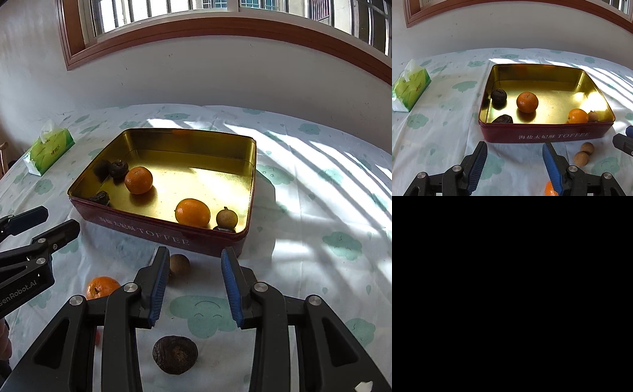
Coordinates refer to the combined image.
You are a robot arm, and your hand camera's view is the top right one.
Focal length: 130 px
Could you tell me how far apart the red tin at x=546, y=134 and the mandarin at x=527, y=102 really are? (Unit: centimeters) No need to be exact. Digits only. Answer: 7
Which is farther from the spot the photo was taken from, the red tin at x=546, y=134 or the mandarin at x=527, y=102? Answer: mandarin
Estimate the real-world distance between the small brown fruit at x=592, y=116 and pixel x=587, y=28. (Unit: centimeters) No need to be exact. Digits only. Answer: 57
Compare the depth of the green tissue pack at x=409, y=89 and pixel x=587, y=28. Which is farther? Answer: pixel x=587, y=28
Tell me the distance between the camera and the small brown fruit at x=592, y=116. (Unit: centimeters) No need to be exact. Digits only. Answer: 21
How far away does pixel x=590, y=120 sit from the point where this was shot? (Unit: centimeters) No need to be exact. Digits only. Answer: 21
